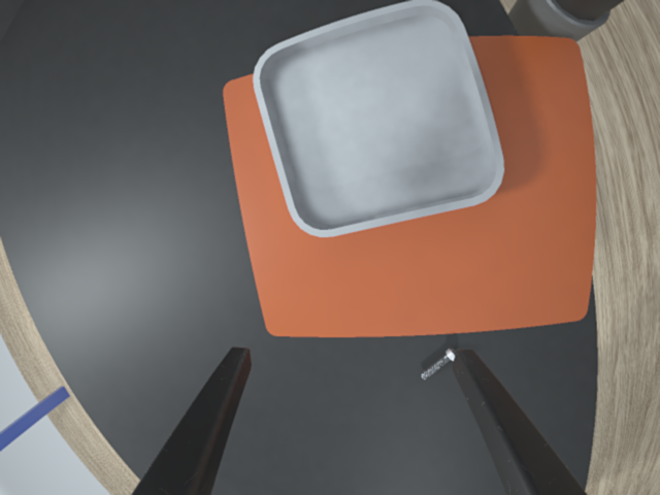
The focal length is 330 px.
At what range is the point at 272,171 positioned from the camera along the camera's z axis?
1.143 ft

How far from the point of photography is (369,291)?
1.178 feet

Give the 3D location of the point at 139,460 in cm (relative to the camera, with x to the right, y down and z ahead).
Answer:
(-51.9, 58.1, 66.3)

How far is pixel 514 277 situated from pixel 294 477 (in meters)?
0.501

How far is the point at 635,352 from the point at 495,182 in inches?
52.12

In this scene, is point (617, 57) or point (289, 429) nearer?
point (289, 429)

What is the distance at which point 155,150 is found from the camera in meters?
0.379

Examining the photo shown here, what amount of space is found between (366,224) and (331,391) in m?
0.239

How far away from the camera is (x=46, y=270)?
1.751 ft

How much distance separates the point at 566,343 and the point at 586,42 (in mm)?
987

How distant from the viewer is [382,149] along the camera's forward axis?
31.1cm

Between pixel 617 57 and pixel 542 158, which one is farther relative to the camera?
pixel 617 57

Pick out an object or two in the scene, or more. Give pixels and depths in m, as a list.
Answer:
- tray (378, 120): 0.304 m
- bolt (439, 363): 0.352 m

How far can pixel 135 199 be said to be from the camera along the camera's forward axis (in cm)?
40.9

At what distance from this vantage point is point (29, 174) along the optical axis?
478 millimetres

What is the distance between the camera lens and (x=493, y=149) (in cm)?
26.4

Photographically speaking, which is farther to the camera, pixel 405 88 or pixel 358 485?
pixel 358 485

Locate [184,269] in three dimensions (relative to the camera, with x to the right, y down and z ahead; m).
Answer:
(-0.198, 0.030, 0.417)
